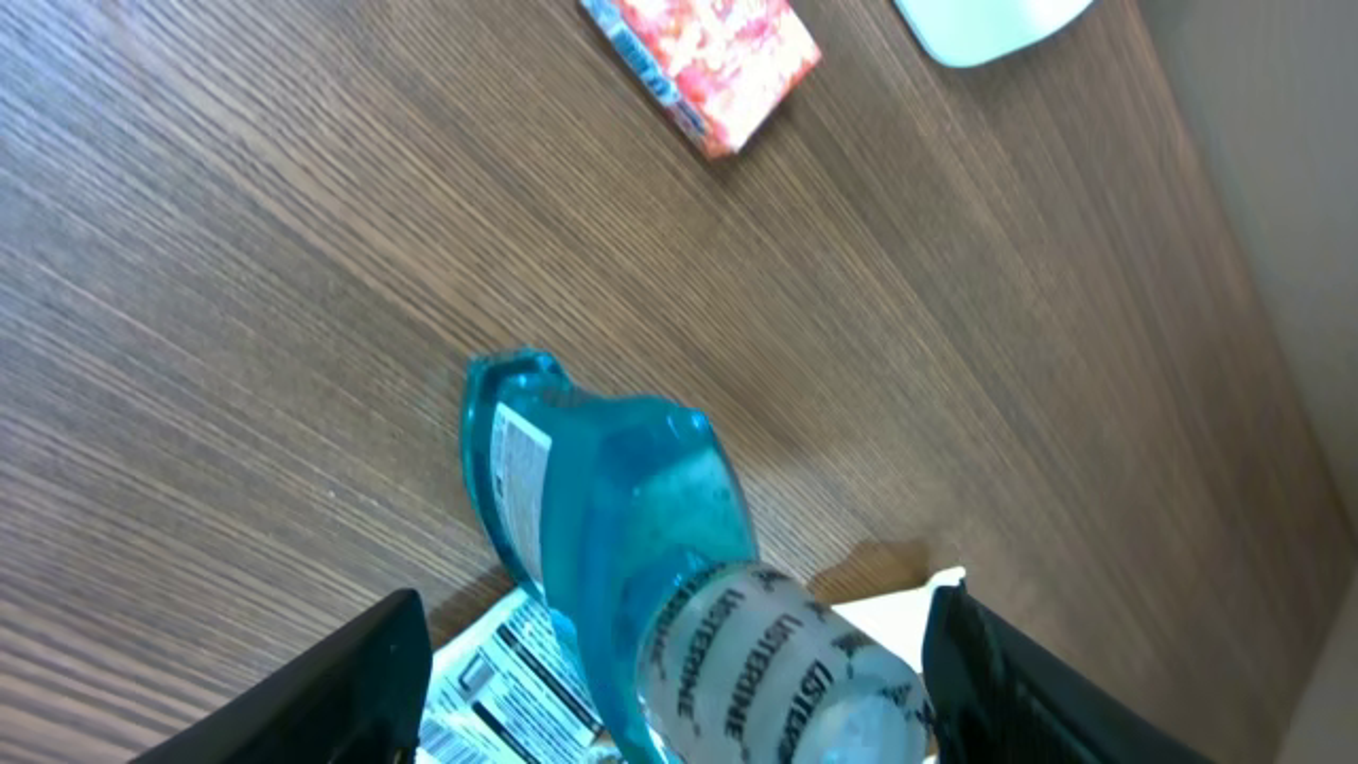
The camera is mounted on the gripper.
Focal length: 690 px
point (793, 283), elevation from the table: 0.0cm
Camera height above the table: 23.4cm
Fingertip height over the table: 15.6cm
